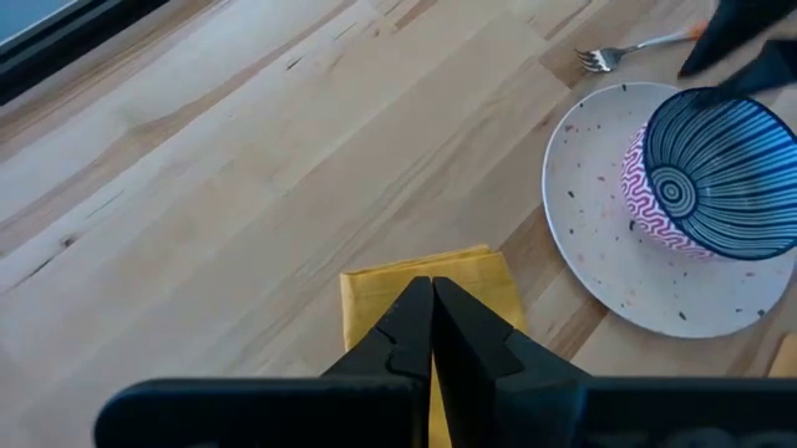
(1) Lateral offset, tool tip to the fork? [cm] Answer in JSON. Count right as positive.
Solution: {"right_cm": 16.0}
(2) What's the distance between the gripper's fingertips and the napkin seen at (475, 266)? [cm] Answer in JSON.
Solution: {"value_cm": 16.6}
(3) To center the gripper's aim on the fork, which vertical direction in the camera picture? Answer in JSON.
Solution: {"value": "up"}
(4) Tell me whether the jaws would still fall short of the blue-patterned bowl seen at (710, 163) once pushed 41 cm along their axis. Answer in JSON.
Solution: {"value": false}
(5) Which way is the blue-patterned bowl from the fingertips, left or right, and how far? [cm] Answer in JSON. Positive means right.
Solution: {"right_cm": 22.6}
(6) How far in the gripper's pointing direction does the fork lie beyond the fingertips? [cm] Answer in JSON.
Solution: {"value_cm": 27.9}
